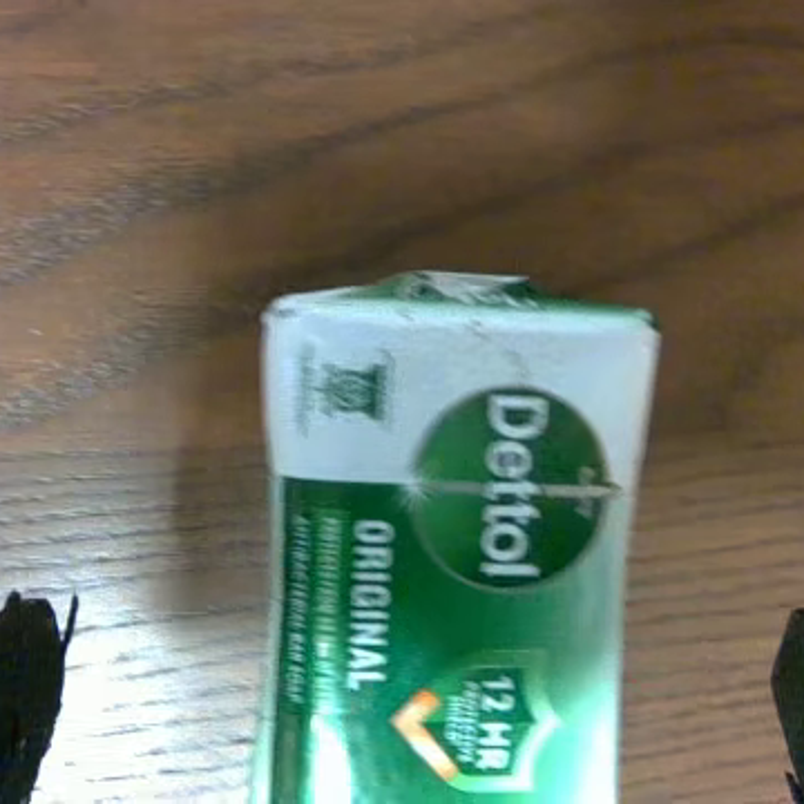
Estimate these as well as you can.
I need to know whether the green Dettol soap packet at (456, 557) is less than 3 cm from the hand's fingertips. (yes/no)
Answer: Yes.
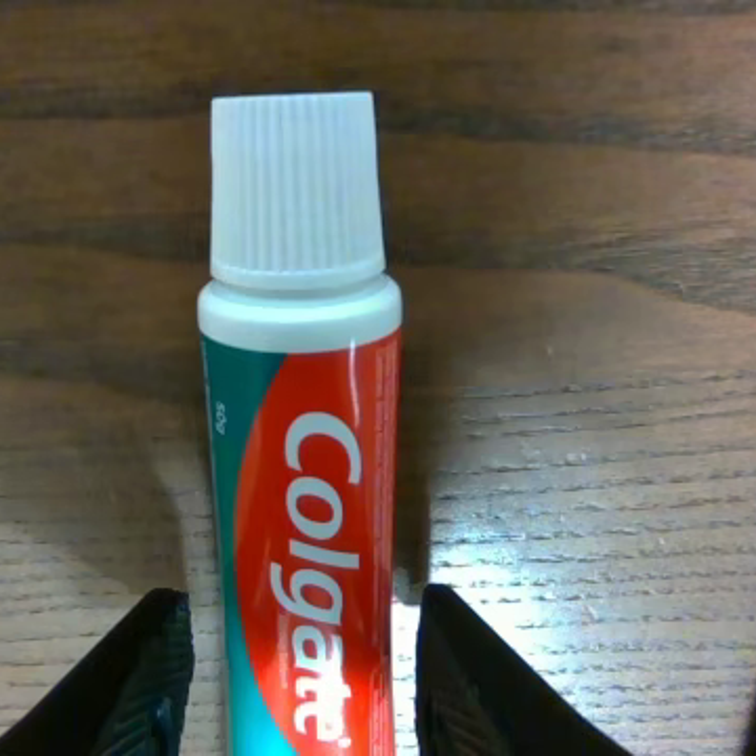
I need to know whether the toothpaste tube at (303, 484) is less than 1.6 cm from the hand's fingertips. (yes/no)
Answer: No.
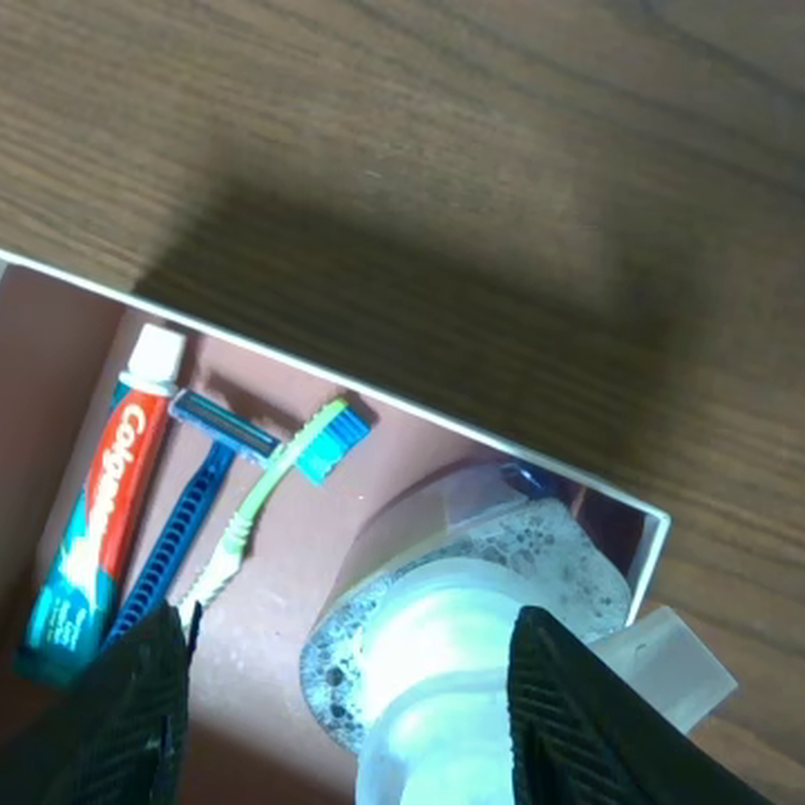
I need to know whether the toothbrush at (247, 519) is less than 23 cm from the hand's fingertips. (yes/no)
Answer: Yes.
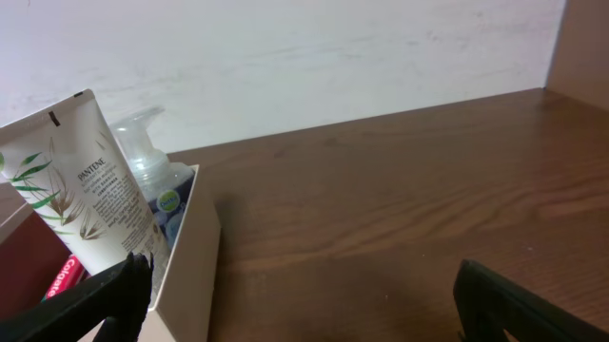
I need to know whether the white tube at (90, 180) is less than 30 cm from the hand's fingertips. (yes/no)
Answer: Yes.
